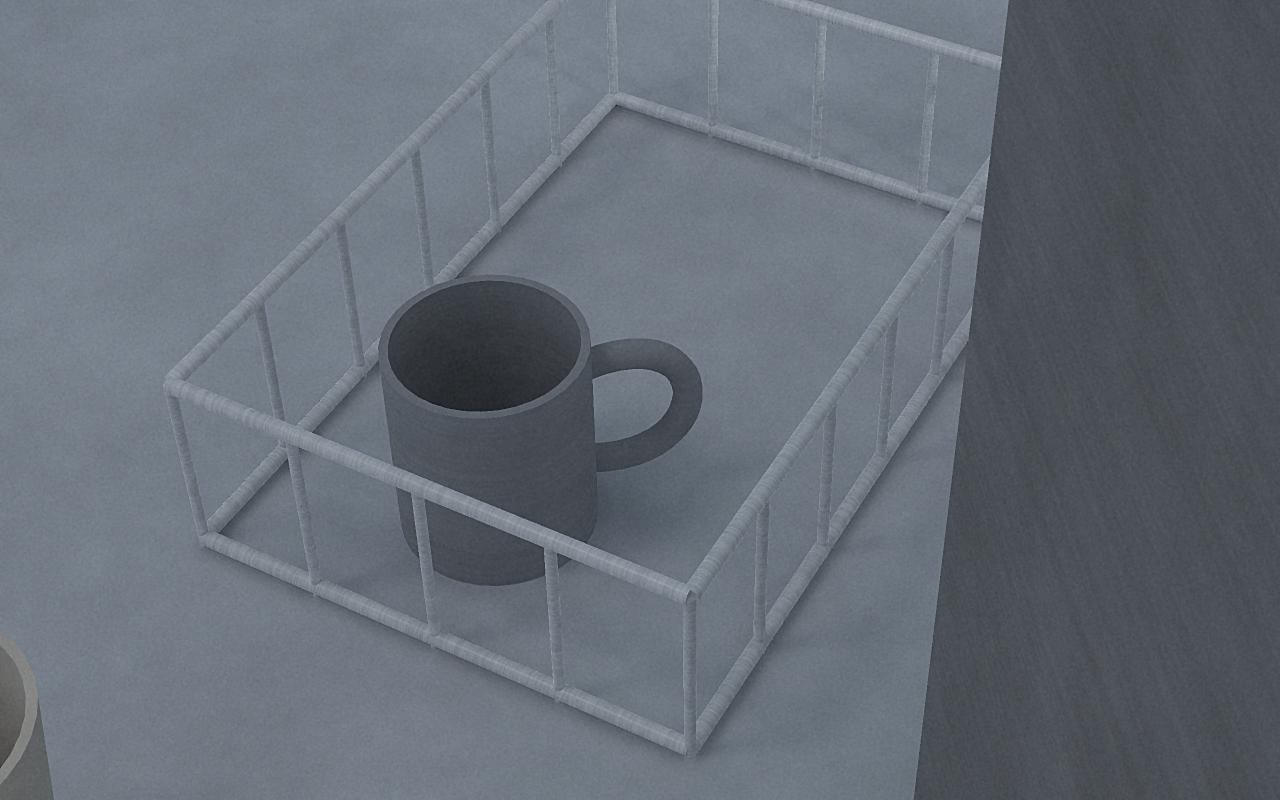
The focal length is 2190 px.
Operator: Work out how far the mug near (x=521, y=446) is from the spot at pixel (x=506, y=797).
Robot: 4.2 inches
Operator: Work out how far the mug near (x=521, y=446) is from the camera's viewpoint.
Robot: 26.5 inches
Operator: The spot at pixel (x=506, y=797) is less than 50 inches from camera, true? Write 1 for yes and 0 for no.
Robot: 1
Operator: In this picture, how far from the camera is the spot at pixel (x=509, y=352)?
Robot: 28.7 inches
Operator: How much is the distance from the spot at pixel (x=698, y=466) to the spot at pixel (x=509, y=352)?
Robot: 3.1 inches
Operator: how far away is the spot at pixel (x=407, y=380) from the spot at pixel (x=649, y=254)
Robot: 6.0 inches
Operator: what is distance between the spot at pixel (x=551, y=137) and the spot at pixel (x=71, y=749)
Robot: 12.5 inches
